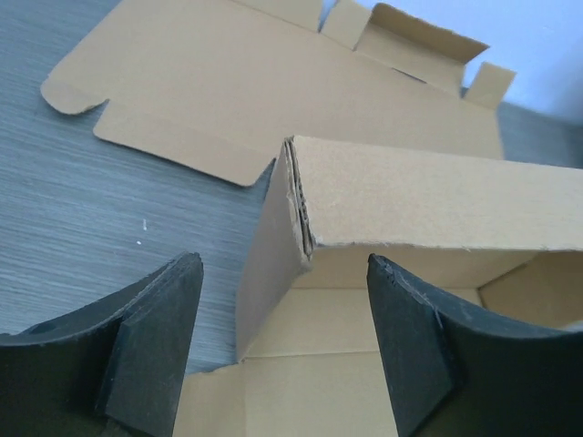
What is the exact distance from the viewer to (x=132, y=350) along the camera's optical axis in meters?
0.084

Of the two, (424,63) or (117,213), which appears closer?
(117,213)

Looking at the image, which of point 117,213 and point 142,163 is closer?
point 117,213

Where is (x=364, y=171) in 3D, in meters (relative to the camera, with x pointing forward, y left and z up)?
(0.157, -0.032, 0.021)

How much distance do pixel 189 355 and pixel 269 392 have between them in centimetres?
6.7

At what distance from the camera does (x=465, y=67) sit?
0.549 m

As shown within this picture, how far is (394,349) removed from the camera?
0.373 ft

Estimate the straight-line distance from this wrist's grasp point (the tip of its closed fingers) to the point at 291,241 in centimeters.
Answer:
1.2

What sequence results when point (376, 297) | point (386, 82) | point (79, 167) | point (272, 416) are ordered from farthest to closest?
point (386, 82), point (79, 167), point (272, 416), point (376, 297)

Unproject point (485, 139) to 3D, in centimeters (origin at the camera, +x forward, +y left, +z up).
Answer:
(51.5, -28.1, 11.7)

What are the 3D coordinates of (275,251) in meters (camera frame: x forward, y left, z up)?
(0.168, 0.008, -0.015)

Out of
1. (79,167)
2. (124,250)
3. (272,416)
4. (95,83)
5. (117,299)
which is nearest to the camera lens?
(117,299)

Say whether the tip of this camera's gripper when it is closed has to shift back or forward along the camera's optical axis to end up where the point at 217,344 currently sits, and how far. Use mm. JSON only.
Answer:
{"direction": "forward", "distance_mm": 130}

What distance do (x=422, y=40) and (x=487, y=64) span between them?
10.0cm

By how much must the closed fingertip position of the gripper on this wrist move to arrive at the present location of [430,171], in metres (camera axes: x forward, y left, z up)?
(0.019, -0.069, 0.041)

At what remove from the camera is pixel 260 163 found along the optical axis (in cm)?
37.6

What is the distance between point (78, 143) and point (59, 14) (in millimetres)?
188

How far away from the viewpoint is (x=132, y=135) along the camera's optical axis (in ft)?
1.132

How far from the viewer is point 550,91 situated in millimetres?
590

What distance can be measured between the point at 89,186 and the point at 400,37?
1.543ft

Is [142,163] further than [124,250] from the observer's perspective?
Yes

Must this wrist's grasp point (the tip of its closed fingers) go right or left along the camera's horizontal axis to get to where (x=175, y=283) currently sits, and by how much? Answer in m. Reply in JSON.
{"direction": "left", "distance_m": 0.034}

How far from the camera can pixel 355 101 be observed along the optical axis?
472mm

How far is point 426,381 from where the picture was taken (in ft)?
0.289

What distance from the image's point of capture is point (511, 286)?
331mm

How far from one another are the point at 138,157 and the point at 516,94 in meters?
0.601

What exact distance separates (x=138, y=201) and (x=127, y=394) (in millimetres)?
263
